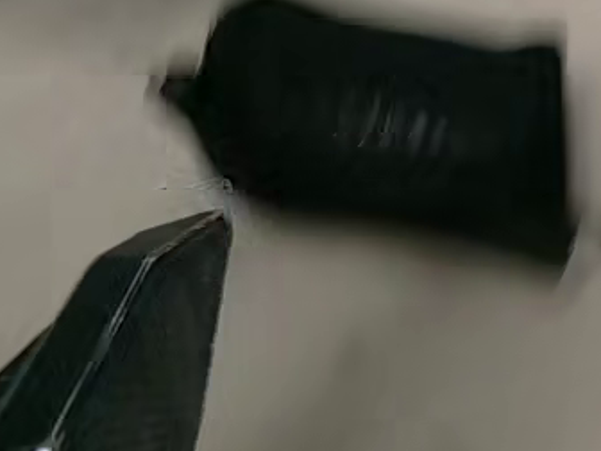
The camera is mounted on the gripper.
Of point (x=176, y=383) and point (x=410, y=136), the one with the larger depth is point (x=410, y=136).
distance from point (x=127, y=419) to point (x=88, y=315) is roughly 1.0 centimetres
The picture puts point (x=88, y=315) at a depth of 7.1 centimetres.
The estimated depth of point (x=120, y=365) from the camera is 6.8 centimetres.
